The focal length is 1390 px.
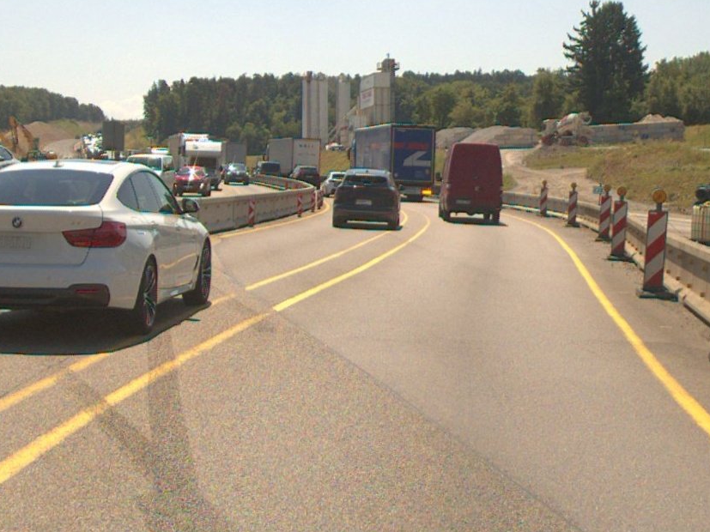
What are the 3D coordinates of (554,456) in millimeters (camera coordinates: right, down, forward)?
(1075, 979, 7540)

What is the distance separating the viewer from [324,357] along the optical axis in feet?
37.2

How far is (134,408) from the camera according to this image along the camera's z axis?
8.64 meters

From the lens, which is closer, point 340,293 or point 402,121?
point 340,293

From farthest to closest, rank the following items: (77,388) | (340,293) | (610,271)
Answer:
1. (610,271)
2. (340,293)
3. (77,388)

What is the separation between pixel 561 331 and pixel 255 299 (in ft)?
12.4

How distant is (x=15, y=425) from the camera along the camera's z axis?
8081 mm

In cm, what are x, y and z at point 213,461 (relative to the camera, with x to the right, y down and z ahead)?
(-73, 96, 727)

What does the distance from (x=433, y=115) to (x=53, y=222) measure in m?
66.8

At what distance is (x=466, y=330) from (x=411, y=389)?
4.10 meters

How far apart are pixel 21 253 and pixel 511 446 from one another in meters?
4.55

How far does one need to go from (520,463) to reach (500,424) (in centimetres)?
116

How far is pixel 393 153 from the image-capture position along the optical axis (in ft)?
250

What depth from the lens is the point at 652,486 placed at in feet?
23.1

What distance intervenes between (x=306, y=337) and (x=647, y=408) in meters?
3.92

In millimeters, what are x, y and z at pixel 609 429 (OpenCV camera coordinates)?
(1566, 957, 8589)

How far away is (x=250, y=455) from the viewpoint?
25.1ft

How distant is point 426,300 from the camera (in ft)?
55.4

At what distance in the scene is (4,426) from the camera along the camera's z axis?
8.06 m

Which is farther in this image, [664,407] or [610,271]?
[610,271]

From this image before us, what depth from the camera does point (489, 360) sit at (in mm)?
11592

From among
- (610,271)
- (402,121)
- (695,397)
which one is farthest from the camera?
(402,121)
